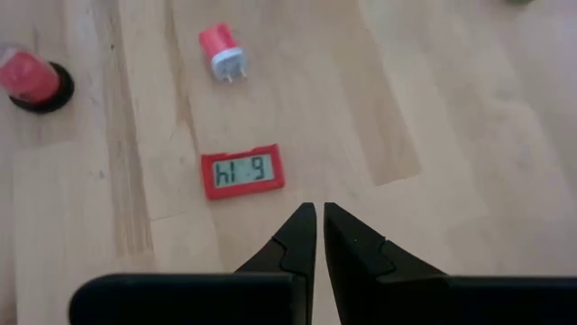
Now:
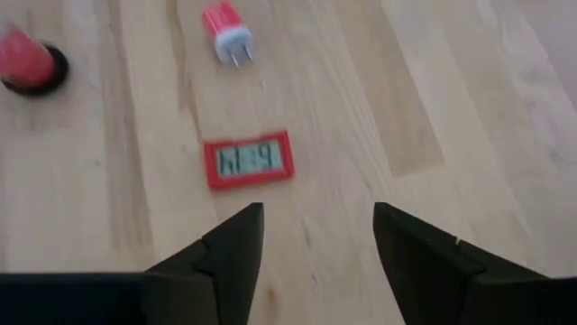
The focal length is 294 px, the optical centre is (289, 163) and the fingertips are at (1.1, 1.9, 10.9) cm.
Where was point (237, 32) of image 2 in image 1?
[232, 52]
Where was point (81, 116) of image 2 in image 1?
[85, 130]
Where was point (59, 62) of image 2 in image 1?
[64, 79]
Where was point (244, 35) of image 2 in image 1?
[239, 56]
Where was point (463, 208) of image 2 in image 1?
[437, 215]
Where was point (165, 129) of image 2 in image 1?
[164, 142]
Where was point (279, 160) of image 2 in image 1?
[270, 171]
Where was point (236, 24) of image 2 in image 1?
[232, 46]
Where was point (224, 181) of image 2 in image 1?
[220, 191]
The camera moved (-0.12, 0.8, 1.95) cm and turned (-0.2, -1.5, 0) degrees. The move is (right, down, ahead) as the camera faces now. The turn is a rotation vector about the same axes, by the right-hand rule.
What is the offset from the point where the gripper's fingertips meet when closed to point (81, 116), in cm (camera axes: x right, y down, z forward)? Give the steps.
In image 1: (85, 130)
Lens distortion: small
Corrected for the turn = (85, 130) rotated by (0.2, 1.5, 0) degrees = (96, 130)
Parallax in x = 96 - 81 = 15 px
Pixels from centre = 96 - 289 = -193 px
Depth = (focal length × move right - pixels from centre × move ahead) / parallax = (294 × (-0.12) - (-193) × 1.95) / 15 = (-35.28 - (-376.35)) / 15 = 341.07 / 15 = 22.7 cm
Right of the camera ≈ -16.3 cm
Down from the camera ≈ -3.7 cm
From the fingertips = (right, down, depth) - fingertips = (-16.3, -3.7, 22.7) - (1.1, 1.9, 10.9) = (-17.4, -5.6, 11.8) cm
Between the fingers? no
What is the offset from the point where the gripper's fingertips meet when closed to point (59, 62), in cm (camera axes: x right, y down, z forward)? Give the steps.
In image 1: (64, 79)
Lens distortion: small
Corrected for the turn = (64, 79) rotated by (0.2, 1.5, 0) degrees = (76, 80)
Parallax in y = 80 - 62 = 18 px
Pixels from centre = 80 - 163 = -83 px
Depth = (focal length × move down - pixels from centre × move ahead) / parallax = (294 × 0.8 - (-83) × 1.95) / 18 = (235.2 - (-161.85)) / 18 = 397.05 / 18 = 22.1 cm
Right of the camera ≈ -17.5 cm
Down from the camera ≈ -7.7 cm
From the fingertips = (right, down, depth) - fingertips = (-17.5, -7.7, 22.1) - (1.1, 1.9, 10.9) = (-18.6, -9.6, 11.2) cm
Between the fingers? no
